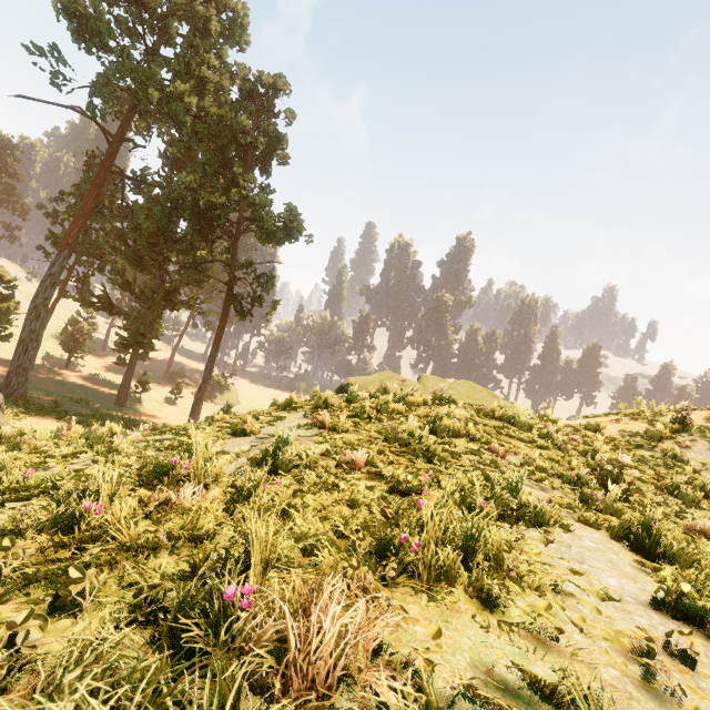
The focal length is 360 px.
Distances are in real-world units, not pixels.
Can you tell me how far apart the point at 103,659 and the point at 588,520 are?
15.0 feet

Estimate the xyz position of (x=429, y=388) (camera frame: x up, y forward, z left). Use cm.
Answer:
(-152, 1597, -337)

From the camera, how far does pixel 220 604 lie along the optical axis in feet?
4.14

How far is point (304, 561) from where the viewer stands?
6.14 feet

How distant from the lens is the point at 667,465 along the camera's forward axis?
29.4 ft

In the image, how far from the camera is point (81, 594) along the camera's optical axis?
1.33 metres

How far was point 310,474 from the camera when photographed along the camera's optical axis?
3.64 metres

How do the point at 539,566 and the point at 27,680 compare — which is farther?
the point at 539,566

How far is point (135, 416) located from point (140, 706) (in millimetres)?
38998

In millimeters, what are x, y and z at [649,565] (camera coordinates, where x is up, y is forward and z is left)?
(-1867, 3152, -2615)

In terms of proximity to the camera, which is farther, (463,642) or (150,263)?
(150,263)

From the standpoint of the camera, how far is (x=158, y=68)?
1018 inches

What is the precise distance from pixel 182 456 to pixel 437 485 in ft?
9.01

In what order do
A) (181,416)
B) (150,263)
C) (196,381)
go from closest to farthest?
(150,263) < (181,416) < (196,381)

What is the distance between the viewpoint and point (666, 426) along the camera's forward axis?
10.7 metres

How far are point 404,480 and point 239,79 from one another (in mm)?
38292

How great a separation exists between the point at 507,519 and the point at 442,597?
189 cm

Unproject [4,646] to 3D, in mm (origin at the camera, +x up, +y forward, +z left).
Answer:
(-877, 1069, 1054)

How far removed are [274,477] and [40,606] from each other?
2.13m

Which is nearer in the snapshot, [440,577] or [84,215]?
[440,577]

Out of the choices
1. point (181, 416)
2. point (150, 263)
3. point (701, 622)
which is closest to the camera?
point (701, 622)

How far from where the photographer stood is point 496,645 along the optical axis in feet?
4.88

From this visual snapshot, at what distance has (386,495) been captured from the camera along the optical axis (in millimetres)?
3232
